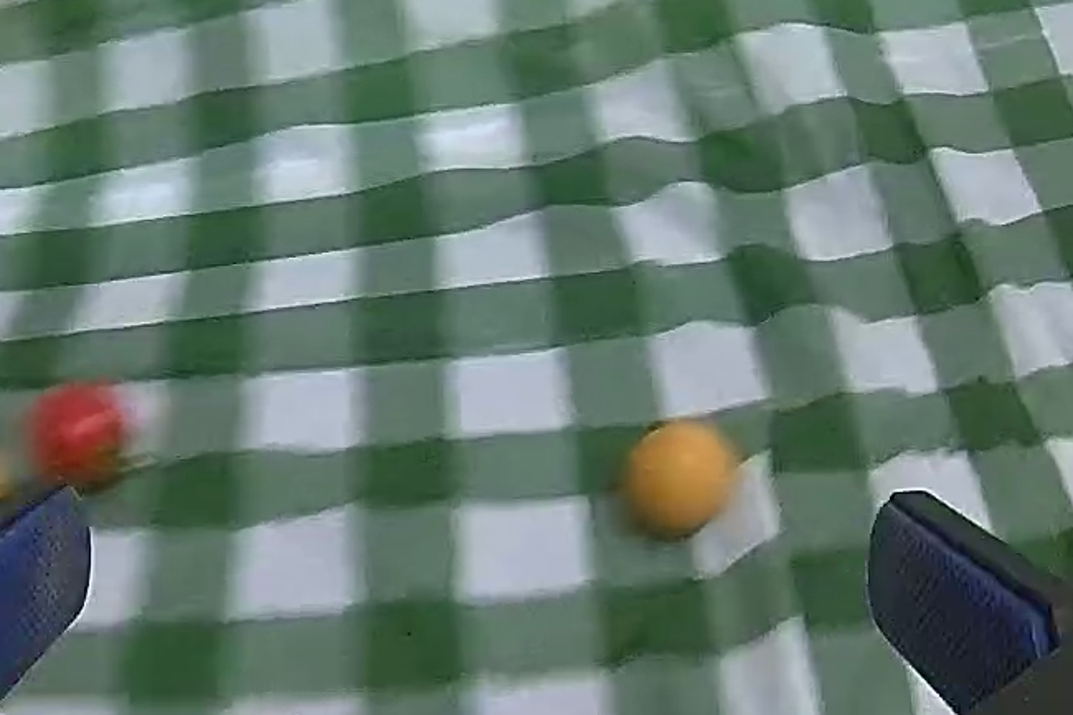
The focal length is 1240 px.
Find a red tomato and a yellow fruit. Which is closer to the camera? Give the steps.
Red tomato: pixel (76, 430), depth ≈ 33.4 cm
Yellow fruit: pixel (680, 474), depth ≈ 30.3 cm
Compare the depths: 30.3 < 33.4
Closer: yellow fruit
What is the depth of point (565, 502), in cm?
32.1
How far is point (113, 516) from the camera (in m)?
0.331
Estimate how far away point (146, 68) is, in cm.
47.2
